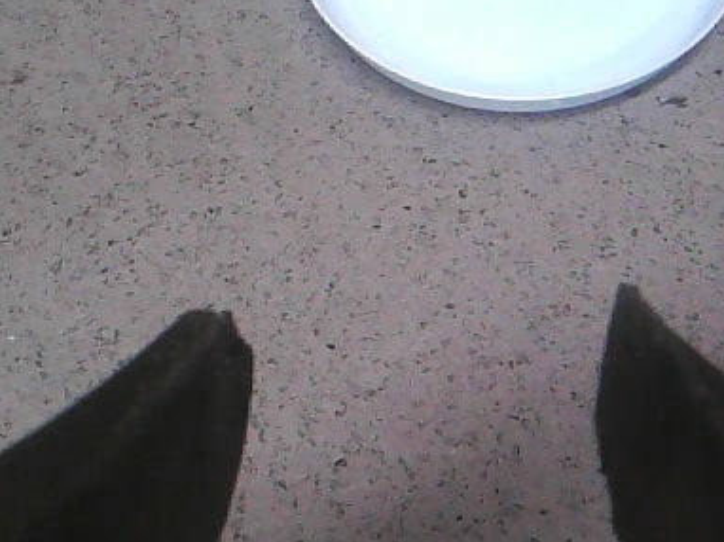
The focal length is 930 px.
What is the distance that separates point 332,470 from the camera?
292mm

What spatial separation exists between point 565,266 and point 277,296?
0.323 ft

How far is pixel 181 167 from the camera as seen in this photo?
1.140 feet

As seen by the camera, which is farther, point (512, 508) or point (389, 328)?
point (389, 328)

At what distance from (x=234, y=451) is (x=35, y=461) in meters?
0.039

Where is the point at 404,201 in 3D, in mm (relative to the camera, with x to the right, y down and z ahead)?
(15, -25, 332)

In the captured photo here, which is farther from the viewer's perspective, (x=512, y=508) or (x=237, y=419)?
(x=512, y=508)

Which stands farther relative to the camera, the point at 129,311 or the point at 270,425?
the point at 129,311

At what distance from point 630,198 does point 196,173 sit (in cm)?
15.8

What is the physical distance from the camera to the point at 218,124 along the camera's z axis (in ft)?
1.163

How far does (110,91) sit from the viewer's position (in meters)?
0.367

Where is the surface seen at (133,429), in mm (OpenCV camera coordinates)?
(-21, 14, 91)

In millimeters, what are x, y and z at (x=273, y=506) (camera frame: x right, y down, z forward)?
(-26, 69, 289)

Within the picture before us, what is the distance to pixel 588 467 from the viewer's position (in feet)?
0.934

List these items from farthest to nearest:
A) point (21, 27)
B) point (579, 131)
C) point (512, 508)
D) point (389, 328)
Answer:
point (21, 27) → point (579, 131) → point (389, 328) → point (512, 508)

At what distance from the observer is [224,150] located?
34.9 centimetres

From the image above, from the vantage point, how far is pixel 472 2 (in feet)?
1.204

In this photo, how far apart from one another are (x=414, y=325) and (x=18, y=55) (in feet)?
0.655

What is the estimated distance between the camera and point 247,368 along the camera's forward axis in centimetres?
12.6

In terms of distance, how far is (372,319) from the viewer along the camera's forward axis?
0.313 metres

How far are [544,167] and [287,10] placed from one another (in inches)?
5.05

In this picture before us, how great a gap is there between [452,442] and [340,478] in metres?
0.035

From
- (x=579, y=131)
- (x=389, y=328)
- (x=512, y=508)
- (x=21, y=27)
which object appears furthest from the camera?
(x=21, y=27)
